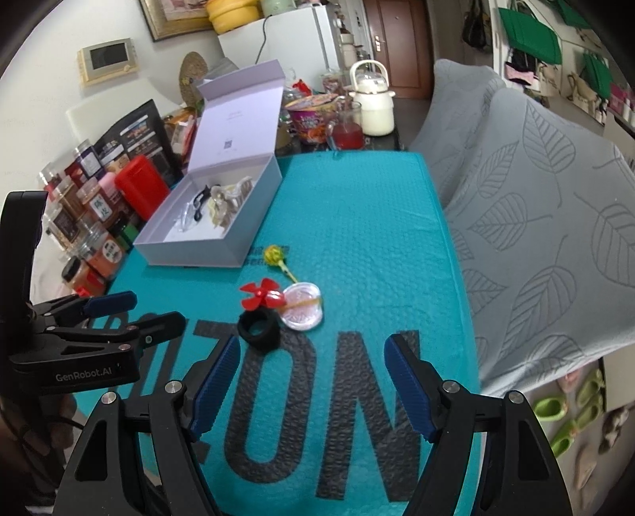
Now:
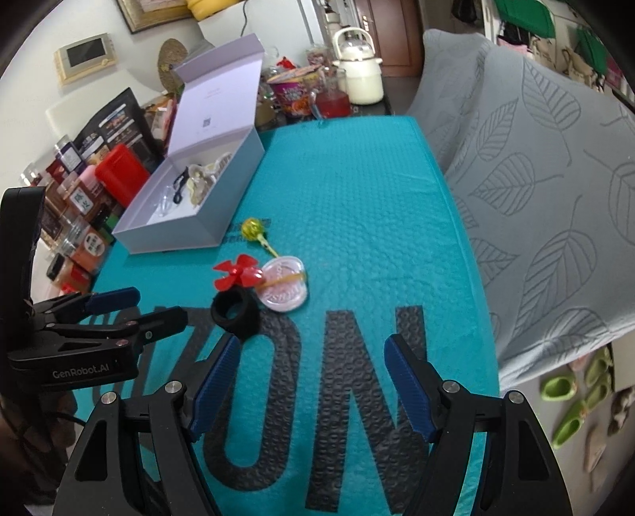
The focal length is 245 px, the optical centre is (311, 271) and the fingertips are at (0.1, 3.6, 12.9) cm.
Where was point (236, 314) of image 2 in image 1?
[260, 331]
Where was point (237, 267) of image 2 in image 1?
[262, 289]
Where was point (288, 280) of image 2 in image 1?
[306, 304]
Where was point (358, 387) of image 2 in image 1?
[364, 395]
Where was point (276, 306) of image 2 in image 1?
[295, 325]
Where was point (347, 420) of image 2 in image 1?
[353, 422]
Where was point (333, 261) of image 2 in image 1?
[345, 289]
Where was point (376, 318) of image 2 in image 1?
[380, 340]
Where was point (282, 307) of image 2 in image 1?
[301, 327]
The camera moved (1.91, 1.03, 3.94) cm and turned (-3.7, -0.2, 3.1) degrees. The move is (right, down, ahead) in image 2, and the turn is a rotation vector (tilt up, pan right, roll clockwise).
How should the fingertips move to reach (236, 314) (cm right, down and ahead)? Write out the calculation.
In image 1: (260, 331)
Lens distortion: small
Without the rotation = (260, 331) rotated by (3.7, 0.2, -3.1) degrees = (264, 317)
Disparity in x = 264 - 236 = 28 px
Pixels from centre = 264 - 311 = -47 px
Depth = (focal length × move right - pixels from centre × move ahead) / disparity = (245 × 1.91 - (-47) × 3.94) / 28 = (467.95 - (-185.18)) / 28 = 653.13 / 28 = 23.3 cm
Right of the camera ≈ -7.5 cm
Down from the camera ≈ 4.3 cm
Offset = (right, down, depth) - fingertips = (-7.5, 4.3, 23.3) - (0.1, 3.6, 12.9) = (-7.6, 0.7, 10.4) cm
Between the fingers? no
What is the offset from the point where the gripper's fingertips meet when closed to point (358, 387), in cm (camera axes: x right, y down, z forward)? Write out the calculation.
In image 1: (364, 395)
Lens distortion: too large to triangulate
Estimated depth ≈ 17.2 cm
Right of the camera ≈ 3.6 cm
Down from the camera ≈ 9.0 cm
Offset = (right, down, depth) - fingertips = (3.6, 9.0, 17.2) - (0.1, 3.6, 12.9) = (3.5, 5.4, 4.3) cm
Between the fingers? no
